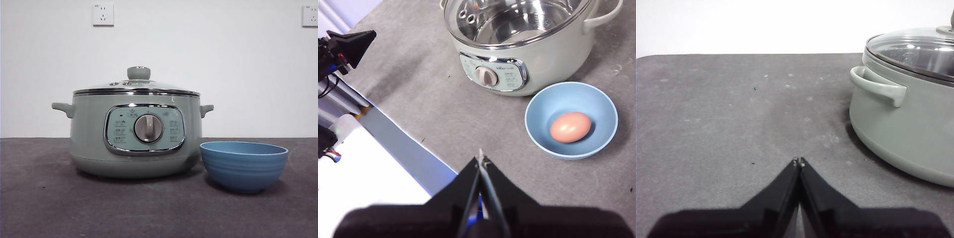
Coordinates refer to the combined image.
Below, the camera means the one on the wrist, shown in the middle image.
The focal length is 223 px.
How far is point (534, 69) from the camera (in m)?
0.323
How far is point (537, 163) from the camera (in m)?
0.352
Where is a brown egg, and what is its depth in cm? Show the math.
Location: (571, 127)
Endpoints: (565, 113), (576, 140)
Size in pixels = √((576 - 565)² + (140 - 113)²) = 29 px
True size ≈ 4.3 cm
Distance = focal length · true size / size in pixels = 223 · 4.3 / 29 = 33.1 cm
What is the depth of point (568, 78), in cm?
38.1
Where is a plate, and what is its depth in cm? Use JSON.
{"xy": [536, 116], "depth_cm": 35.5}
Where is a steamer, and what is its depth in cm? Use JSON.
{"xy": [527, 55], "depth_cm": 30.4}
